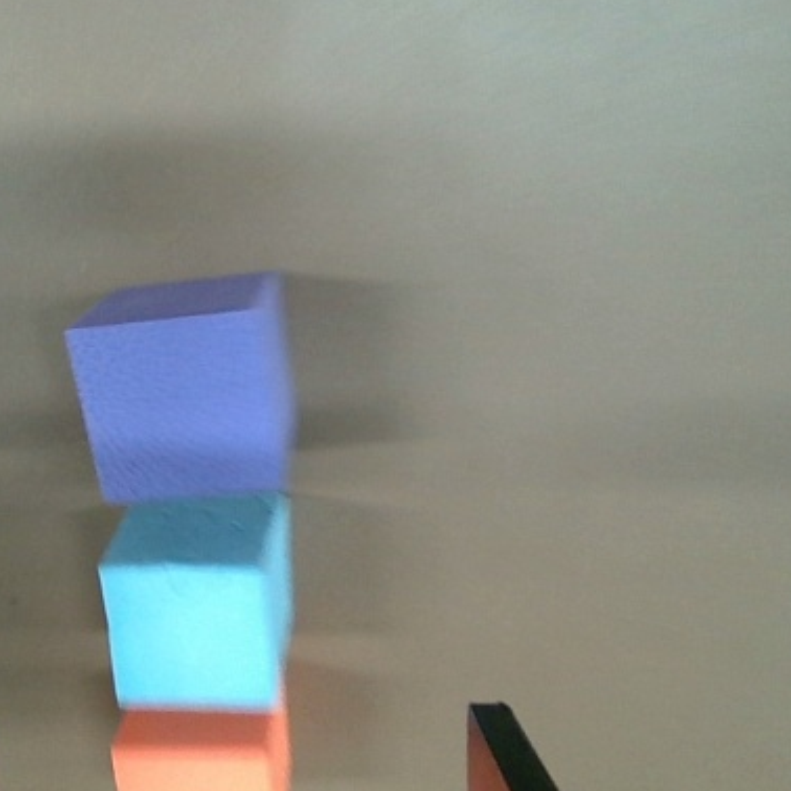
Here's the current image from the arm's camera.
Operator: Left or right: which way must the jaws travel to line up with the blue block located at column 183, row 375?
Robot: I'd say left.
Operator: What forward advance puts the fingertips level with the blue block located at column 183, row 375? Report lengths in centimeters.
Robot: 9 centimeters.
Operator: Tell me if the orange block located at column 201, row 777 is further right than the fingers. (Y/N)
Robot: N
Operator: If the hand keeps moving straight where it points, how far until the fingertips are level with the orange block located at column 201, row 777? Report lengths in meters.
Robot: Approx. 0.14 meters.
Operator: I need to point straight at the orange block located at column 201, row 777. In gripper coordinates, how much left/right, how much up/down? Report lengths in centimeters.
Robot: Move 2 centimeters left and 9 centimeters down.
